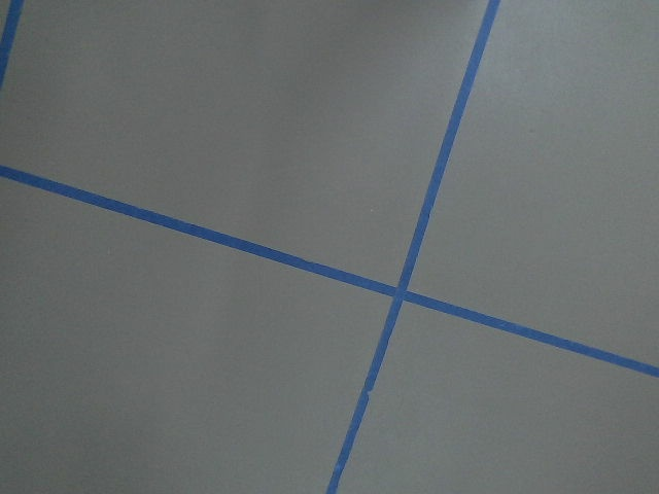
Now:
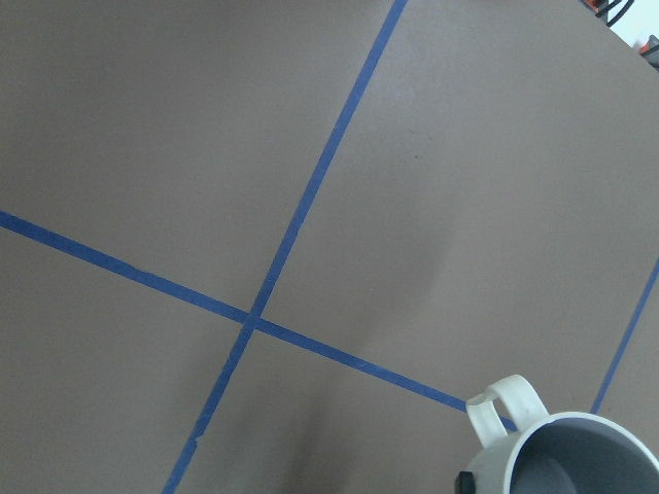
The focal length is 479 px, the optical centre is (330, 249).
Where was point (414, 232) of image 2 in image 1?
[537, 199]
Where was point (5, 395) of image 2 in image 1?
[227, 364]
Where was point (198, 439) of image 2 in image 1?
[369, 393]
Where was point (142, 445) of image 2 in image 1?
[327, 398]
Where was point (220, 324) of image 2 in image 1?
[375, 298]
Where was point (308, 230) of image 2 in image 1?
[438, 211]
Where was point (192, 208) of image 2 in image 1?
[341, 207]
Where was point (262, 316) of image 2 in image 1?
[408, 289]
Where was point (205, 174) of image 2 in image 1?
[348, 178]
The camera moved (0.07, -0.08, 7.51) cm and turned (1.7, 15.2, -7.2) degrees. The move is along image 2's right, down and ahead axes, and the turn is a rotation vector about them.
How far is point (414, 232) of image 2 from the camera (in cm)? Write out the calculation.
In image 1: (537, 199)
Lens distortion: small
With the camera's turn undone = (537, 199) rotated by (-1.7, -15.2, 7.2) degrees = (402, 233)
Disparity in x = 402 - 414 = -12 px
Pixels from centre = 402 - 330 = 72 px
Depth = (focal length × move right - pixels from centre × move ahead) / disparity = (479 × 0.07 - 72 × 7.51) / (-12) = (33.53 - 540.72) / (-12) = -507.19 / (-12) = 42.3 cm
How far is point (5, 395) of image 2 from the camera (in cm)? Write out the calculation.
In image 1: (227, 364)
Lens distortion: small
With the camera's turn undone = (227, 364) rotated by (-1.7, -15.2, 7.2) degrees = (64, 368)
Disparity in x = 64 - 5 = 59 px
Pixels from centre = 64 - 330 = -266 px
Depth = (focal length × move right - pixels from centre × move ahead) / disparity = (479 × 0.07 - (-266) × 7.51) / 59 = (33.53 - (-1997.66)) / 59 = 2031.19 / 59 = 34.4 cm
